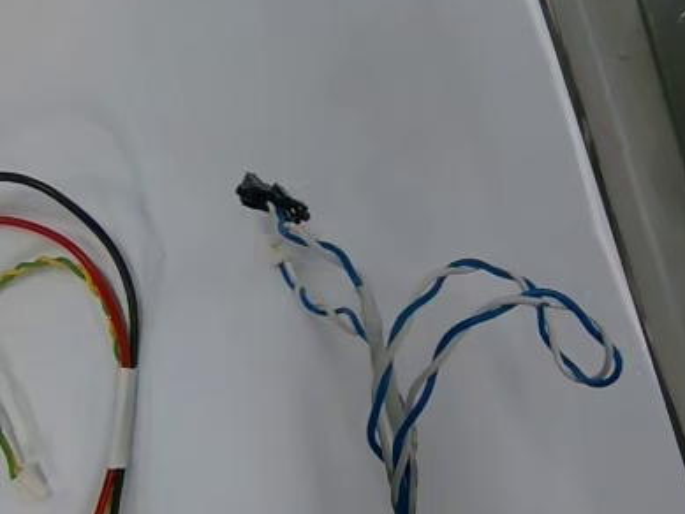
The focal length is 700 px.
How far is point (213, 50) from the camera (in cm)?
15.1
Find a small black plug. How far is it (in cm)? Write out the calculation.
Position in the image: (250, 192)
Opposite edges: (238, 185), (309, 216)
Size in the image = √((309 - 238)² + (216 - 185)²) = 77 px
Real size ≈ 1.7 cm
Distance from the camera = focal length · real size / size in the image = 700 · 1.7 / 77 = 15.5 cm
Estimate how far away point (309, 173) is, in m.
0.154
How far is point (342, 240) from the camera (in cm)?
15.5
